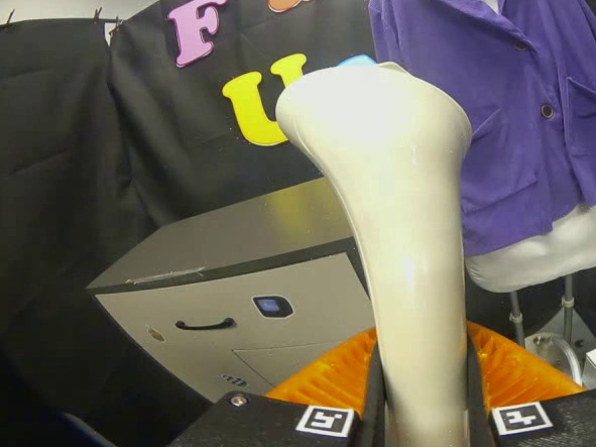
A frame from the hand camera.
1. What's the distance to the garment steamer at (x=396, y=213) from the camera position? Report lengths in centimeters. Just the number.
10.6
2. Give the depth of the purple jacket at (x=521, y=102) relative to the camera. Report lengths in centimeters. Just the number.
36.7
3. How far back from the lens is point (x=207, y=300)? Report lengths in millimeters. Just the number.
421
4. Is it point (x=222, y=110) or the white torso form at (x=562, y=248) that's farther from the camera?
point (x=222, y=110)
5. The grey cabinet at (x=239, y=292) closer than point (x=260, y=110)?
Yes
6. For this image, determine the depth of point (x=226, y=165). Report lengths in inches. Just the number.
46.7
